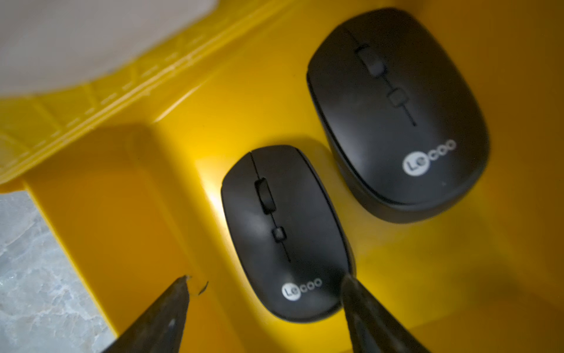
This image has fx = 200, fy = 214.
Q: How far in front of the tool tip does the black mouse near (398, 109) sit along the tool axis, ignoring sideways offset? Answer in a sentence.
A: The black mouse near (398, 109) is 2.6 cm ahead.
Q: Please give the horizontal and the vertical move that line up the jaws with the black mouse near (398, 109). Answer in a sentence.
A: Adjust 5.4 cm to the right and 7.4 cm up.
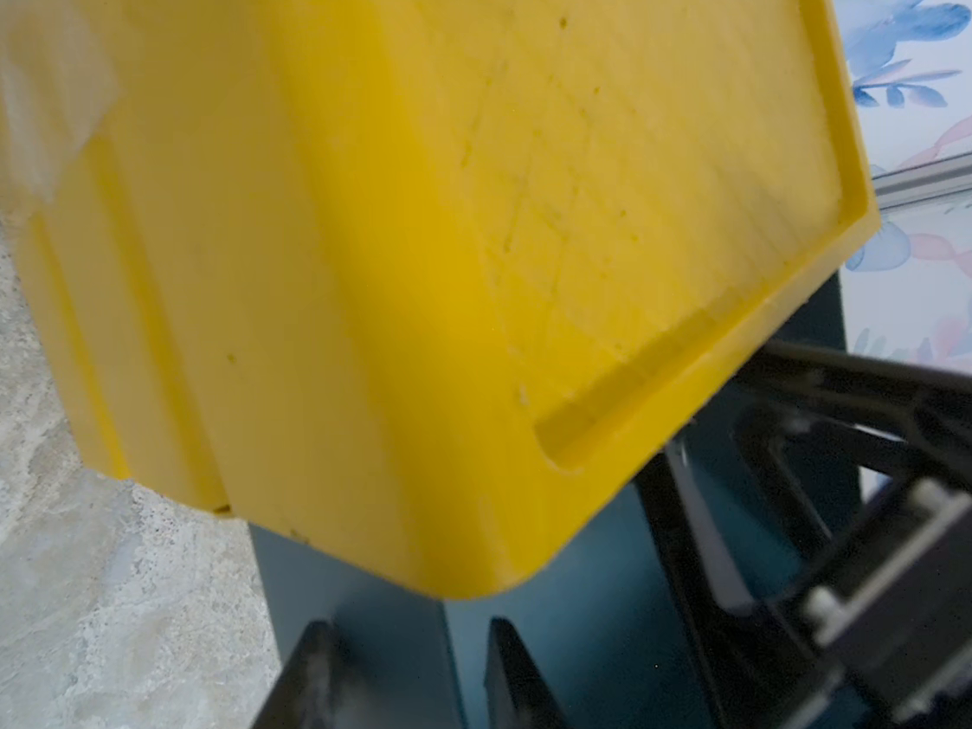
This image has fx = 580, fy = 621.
Q: Please give the horizontal and the vertical move that line up the jaws with the pulled-out yellow drawer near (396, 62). Answer in a sentence.
A: Adjust 0.2 cm to the left and 8.3 cm up.
